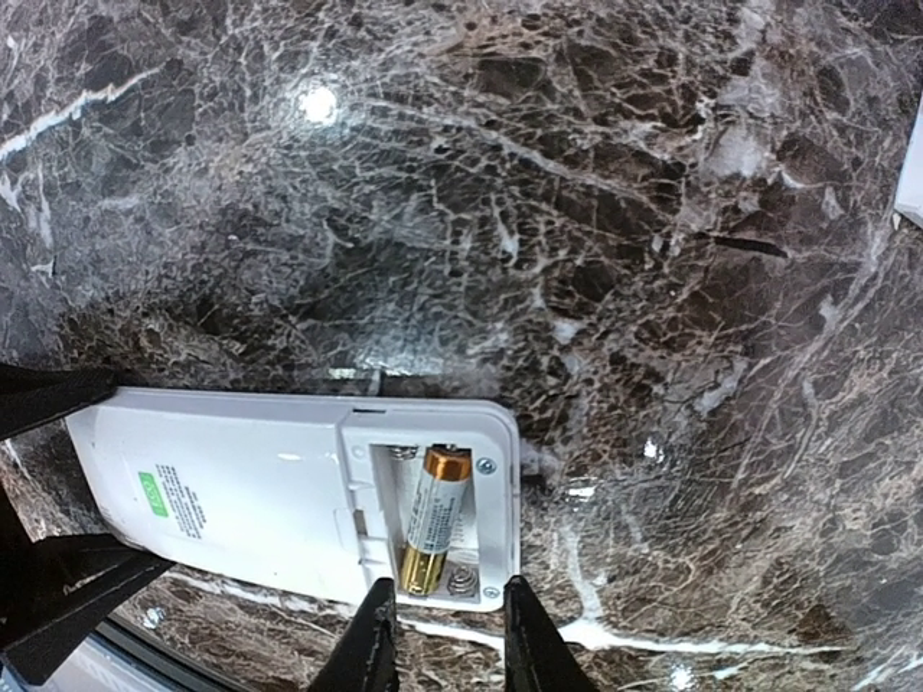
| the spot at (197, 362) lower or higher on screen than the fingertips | higher |
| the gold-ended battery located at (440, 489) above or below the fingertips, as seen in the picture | above |
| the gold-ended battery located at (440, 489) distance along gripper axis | 0.016m |
